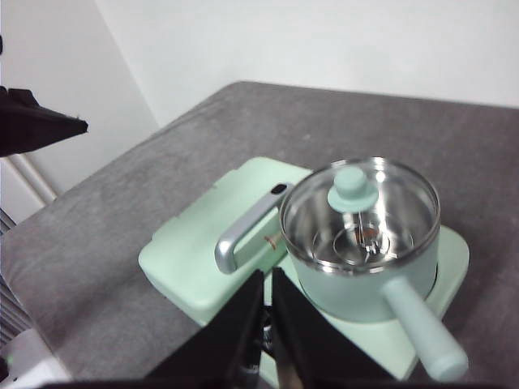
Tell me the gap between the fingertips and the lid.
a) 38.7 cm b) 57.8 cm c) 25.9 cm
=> c
